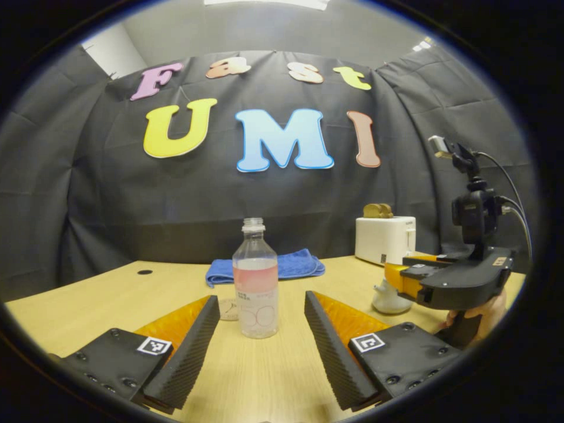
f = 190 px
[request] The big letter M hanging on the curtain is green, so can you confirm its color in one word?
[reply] Blue
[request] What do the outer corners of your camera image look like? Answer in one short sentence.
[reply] The corners are black because the wide, fisheye-style view is darkened around its rounded edge.
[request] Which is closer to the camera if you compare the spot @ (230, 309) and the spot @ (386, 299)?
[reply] the spot @ (386, 299)
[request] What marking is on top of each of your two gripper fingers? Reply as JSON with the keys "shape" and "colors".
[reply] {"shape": "square tag", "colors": ["black", "white"]}
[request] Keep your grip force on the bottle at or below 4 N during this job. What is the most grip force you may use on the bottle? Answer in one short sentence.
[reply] I may use at most 4 N of grip force on the bottle.
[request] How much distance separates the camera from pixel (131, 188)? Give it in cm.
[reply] 62.4 centimeters
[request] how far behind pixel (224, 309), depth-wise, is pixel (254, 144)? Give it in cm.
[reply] 36.0 centimeters
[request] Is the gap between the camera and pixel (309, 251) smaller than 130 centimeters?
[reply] yes
